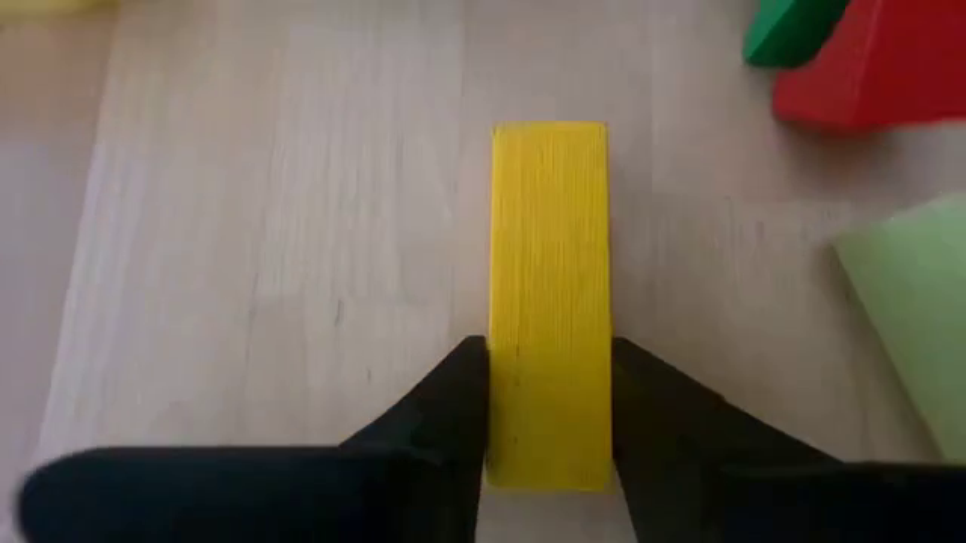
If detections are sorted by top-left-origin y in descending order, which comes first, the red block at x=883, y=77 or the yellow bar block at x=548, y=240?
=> The yellow bar block.
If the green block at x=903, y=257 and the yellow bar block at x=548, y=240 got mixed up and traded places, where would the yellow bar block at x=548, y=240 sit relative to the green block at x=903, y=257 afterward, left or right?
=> Right.
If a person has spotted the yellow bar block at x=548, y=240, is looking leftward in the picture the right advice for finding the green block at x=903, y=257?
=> No.
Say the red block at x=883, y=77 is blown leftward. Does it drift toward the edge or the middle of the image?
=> The middle.
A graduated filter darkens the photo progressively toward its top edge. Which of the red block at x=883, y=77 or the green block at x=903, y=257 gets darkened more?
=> The red block.
